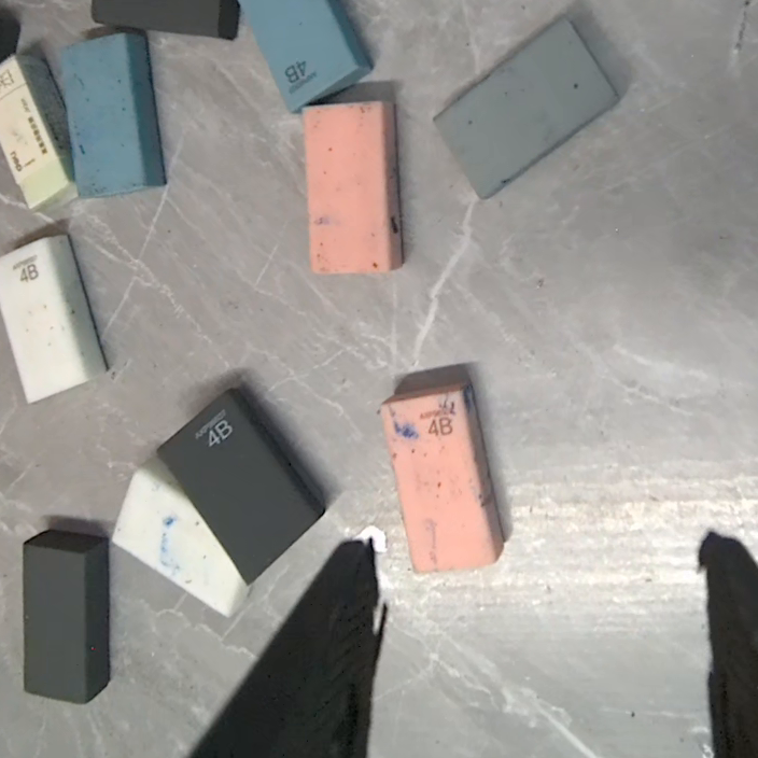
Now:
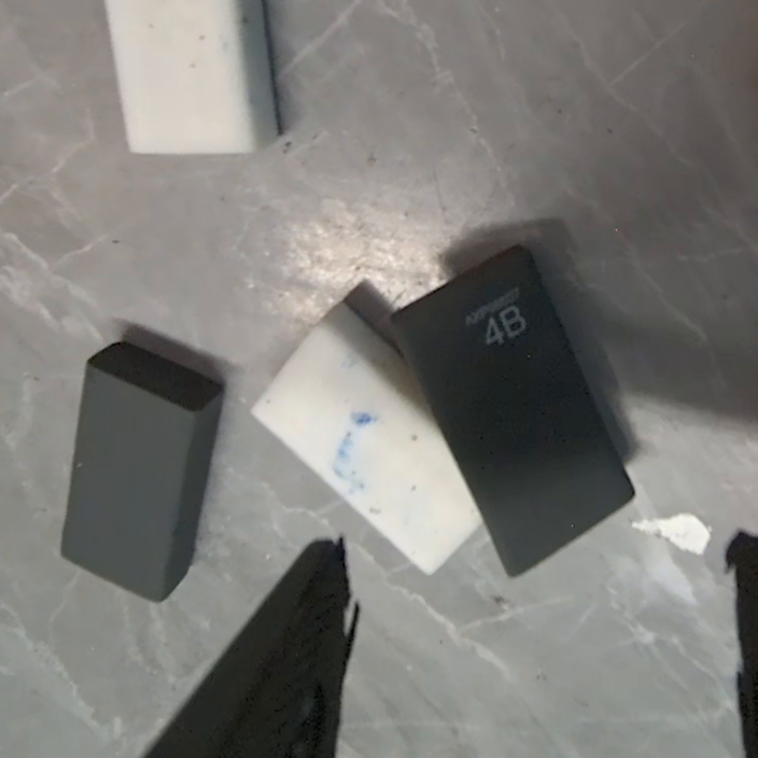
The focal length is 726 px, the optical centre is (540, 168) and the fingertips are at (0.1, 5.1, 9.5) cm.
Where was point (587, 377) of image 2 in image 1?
[285, 453]
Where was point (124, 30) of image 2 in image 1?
[15, 337]
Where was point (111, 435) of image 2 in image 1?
[38, 589]
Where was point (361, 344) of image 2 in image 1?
[159, 473]
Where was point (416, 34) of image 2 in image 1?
[161, 292]
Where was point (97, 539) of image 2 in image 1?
[41, 673]
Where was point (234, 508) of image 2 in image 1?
[127, 625]
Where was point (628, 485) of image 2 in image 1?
[319, 510]
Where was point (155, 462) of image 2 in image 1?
[66, 597]
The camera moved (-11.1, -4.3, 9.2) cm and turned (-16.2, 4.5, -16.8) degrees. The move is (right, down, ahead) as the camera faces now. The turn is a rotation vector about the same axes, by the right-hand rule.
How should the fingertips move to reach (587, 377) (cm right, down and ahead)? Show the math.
In image 1: (285, 453)
Lens distortion: small
Without the rotation = (285, 453) rotated by (16.2, -4.5, 16.8) degrees = (193, 152)
Disparity in x = 193 - 587 = -394 px
Pixels from centre = 193 - 540 = -347 px
Depth = (focal length * move right - pixels from centre * move ahead) / disparity = (726 * (-11.1) - (-347) * 9.2) / (-394) = (-8058.6 - (-3192.4)) / (-394) = -4866.2 / (-394) = 12.4 cm
Right of the camera: about 0.8 cm
Down from the camera: about 3.3 cm
Offset = (right, down, depth) - fingertips = (0.8, 3.3, 12.4) - (0.1, 5.1, 9.5) = (0.7, -1.8, 2.9) cm
Between the fingers? no
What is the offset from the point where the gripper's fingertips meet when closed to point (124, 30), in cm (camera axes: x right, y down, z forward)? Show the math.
In image 1: (15, 337)
Lens distortion: small
Without the rotation = (15, 337) rotated by (16.2, -4.5, 16.8) degrees = (-78, -42)
Disparity in x = -78 - 124 = -202 px
Pixels from centre = -78 - 540 = -618 px
Depth = (focal length * move right - pixels from centre * move ahead) / disparity = (726 * (-11.1) - (-618) * 9.2) / (-202) = (-8058.6 - (-5685.6)) / (-202) = -2373 / (-202) = 11.7 cm
Right of the camera = (x - centre x) * depth / focal length = (124 - 540) * 11.7 / 726 = -6.7 cm
Down from the camera = (y - centre y) * depth / focal length = (30 - 168) * 11.7 / 726 = -2.2 cm
Offset = (right, down, depth) - fingertips = (-6.7, -2.2, 11.7) - (0.1, 5.1, 9.5) = (-6.8, -7.3, 2.2) cm
Between the fingers? no
